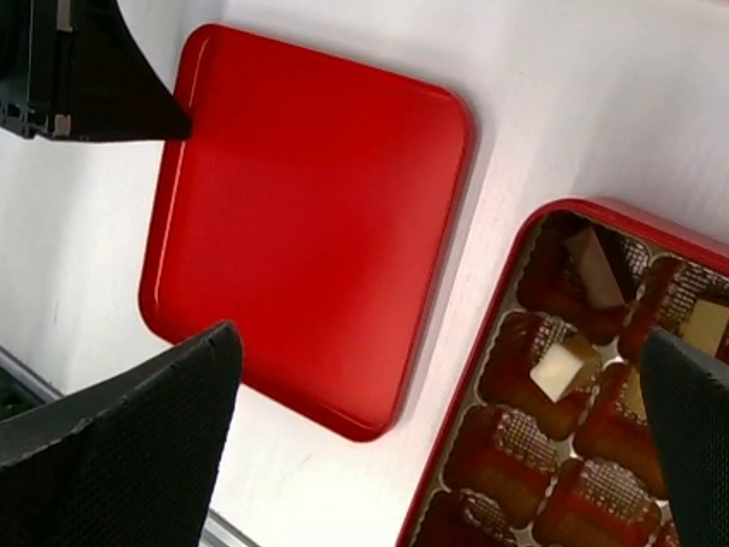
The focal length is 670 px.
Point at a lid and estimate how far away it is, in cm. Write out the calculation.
Position in the image: (304, 204)
Endpoints: (248, 384), (338, 59)
Size in the image = √((338 − 248)² + (384 − 59)²) = 337 px
Physical size ≈ 18.9 cm
Distance = focal length × physical size / size in the image = 670 × 18.9 / 337 = 37.6 cm
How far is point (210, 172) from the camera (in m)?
0.387
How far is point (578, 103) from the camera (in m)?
0.292
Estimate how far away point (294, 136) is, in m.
0.358
